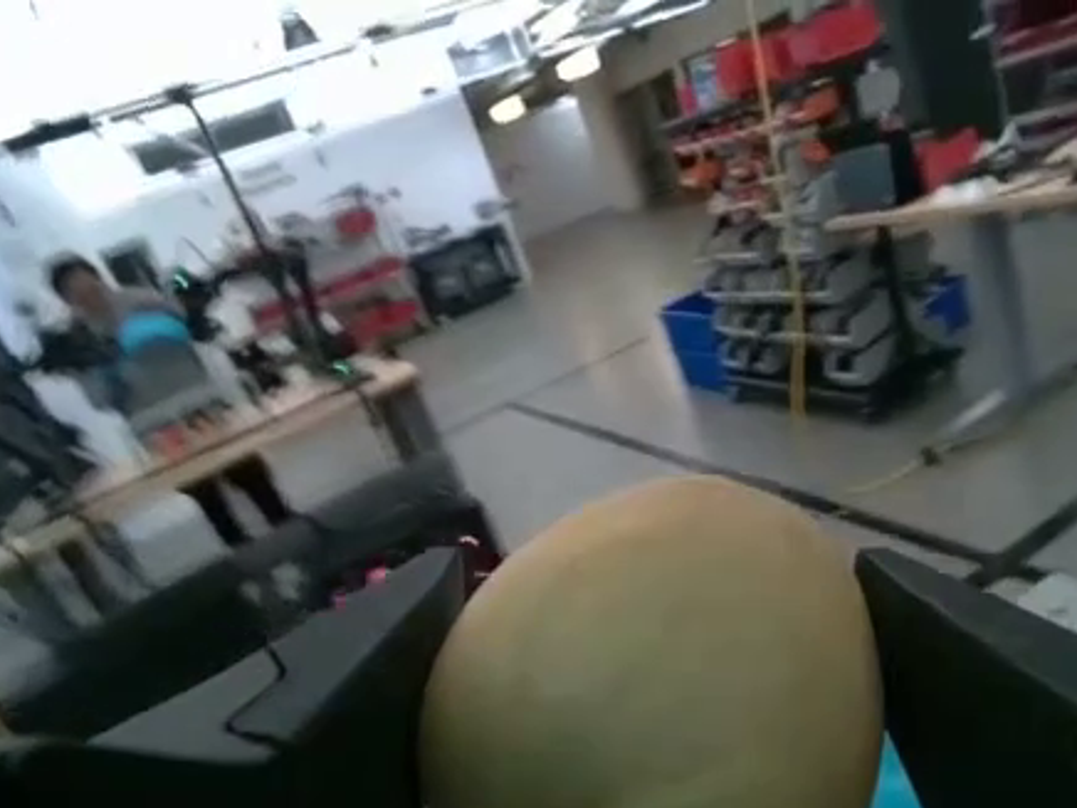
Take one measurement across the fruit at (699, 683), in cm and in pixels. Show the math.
Actual size ≈ 4.7 cm
Edge pixels: (431, 683), (878, 683)
Size in the image = 878 - 431 = 447 px
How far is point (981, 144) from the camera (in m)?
2.398
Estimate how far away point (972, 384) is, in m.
3.013
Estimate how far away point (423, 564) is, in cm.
9.9
